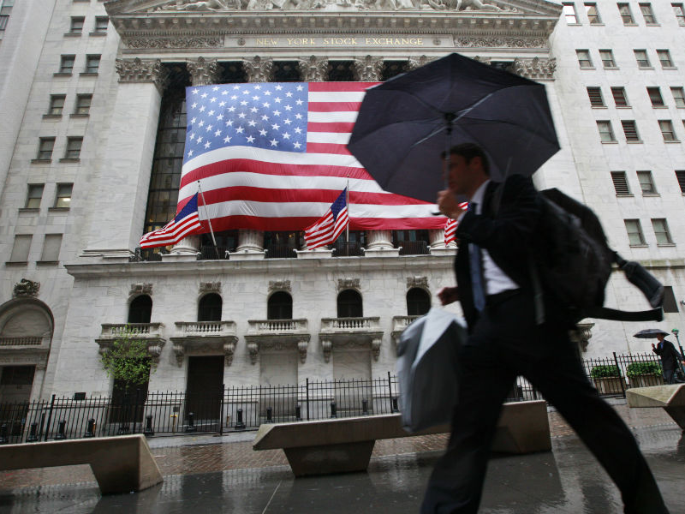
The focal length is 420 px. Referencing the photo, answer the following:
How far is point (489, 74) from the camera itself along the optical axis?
143 inches

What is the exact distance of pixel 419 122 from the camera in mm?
3759

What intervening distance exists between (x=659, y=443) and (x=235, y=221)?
19.6m

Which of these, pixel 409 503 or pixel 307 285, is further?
pixel 307 285

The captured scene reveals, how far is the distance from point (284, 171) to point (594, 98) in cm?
2393

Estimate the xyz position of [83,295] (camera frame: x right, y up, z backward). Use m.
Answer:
(-14.06, -2.06, -22.38)

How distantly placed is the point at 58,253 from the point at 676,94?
43.7 metres

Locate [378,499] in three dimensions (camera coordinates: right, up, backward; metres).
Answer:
(0.34, -2.33, -4.05)

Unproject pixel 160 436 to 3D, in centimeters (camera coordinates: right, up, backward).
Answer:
(-700, -689, -1595)

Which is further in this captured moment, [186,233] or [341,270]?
[341,270]

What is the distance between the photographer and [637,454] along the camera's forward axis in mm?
2107

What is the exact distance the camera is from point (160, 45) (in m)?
29.6

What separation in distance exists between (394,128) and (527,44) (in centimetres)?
3365

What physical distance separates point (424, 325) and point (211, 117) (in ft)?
81.6

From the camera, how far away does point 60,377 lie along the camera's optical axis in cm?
2071

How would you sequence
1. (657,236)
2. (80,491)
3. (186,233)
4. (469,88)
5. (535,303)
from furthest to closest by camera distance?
(657,236), (186,233), (80,491), (469,88), (535,303)

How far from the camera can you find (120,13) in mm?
28889

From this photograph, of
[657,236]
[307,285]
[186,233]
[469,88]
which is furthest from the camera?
[657,236]

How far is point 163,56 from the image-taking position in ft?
96.0

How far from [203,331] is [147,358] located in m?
2.97

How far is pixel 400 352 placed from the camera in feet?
8.44

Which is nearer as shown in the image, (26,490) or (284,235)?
(26,490)

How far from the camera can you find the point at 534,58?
99.9 ft
